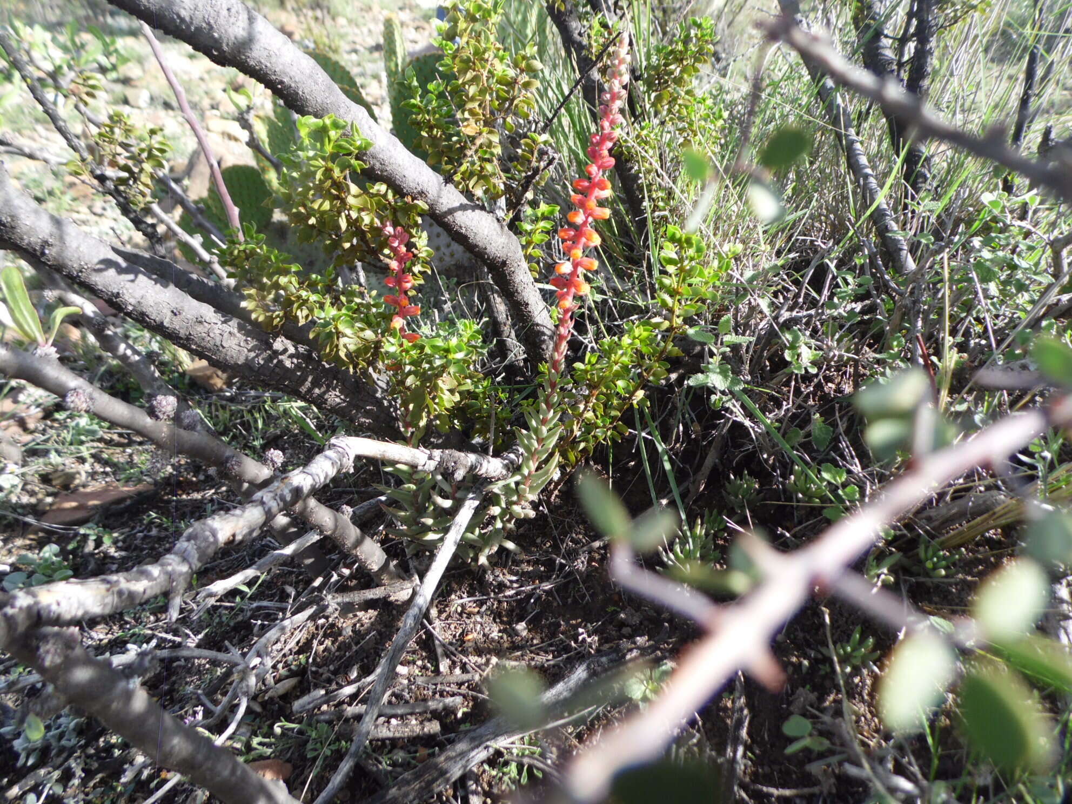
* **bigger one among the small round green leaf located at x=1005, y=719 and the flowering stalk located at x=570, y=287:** the flowering stalk
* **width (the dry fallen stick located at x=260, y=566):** 0.7 cm
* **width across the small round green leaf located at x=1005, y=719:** 1.6 cm
